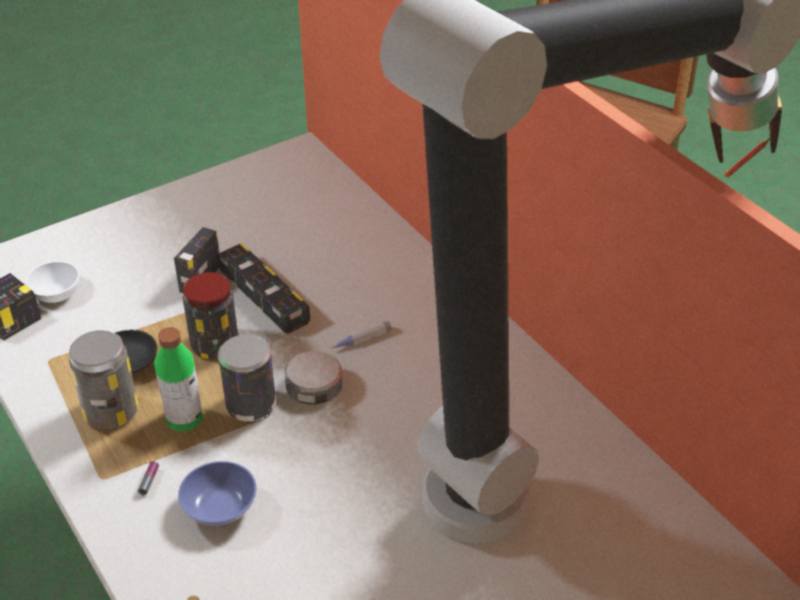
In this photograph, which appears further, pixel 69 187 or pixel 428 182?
pixel 69 187

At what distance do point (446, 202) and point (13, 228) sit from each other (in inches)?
95.73

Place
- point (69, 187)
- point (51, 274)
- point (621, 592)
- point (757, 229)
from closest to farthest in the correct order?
point (757, 229) → point (621, 592) → point (51, 274) → point (69, 187)

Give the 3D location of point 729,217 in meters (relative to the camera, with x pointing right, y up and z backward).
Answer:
(0.376, 0.094, -1.379)

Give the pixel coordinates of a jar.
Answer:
[209, 313]

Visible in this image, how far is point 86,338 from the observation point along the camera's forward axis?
5.547ft

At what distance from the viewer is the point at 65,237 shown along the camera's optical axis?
2.070 meters

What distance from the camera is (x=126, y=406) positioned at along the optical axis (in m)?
1.723

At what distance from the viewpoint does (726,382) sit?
149.9 centimetres

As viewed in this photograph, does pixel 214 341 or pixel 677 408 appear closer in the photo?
pixel 677 408

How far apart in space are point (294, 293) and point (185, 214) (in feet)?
1.086

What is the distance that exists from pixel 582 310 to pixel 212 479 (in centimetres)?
56.9

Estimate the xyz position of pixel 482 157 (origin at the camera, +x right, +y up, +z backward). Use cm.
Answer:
(8.1, 13.9, -118.1)

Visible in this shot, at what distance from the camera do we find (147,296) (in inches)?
76.93

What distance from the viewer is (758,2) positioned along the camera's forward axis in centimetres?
133.6

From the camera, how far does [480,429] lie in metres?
1.469

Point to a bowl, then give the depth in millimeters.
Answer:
[217,492], 1646 millimeters

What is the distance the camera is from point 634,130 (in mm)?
1476

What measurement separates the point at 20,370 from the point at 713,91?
108.2 centimetres
